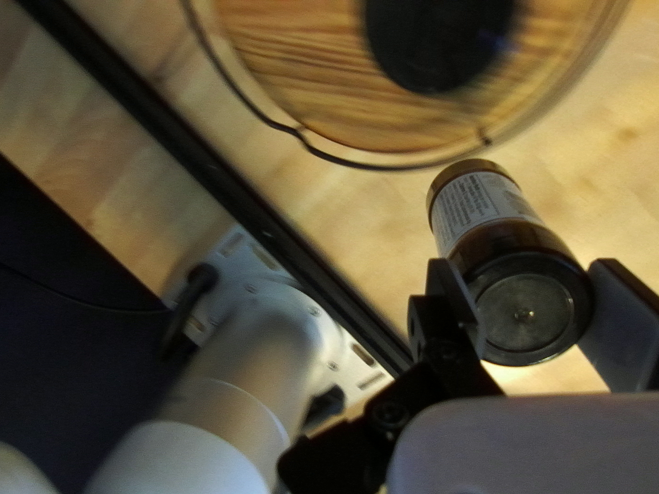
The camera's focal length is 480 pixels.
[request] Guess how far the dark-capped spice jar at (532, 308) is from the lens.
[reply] The camera is 151 mm from the dark-capped spice jar at (532, 308).
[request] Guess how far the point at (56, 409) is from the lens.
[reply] The camera is 612 mm from the point at (56, 409).
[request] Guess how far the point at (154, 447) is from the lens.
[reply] The camera is 252 mm from the point at (154, 447).
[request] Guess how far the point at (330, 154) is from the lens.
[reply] The camera is 344 mm from the point at (330, 154).
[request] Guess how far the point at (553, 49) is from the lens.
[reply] The camera is 266 mm from the point at (553, 49).
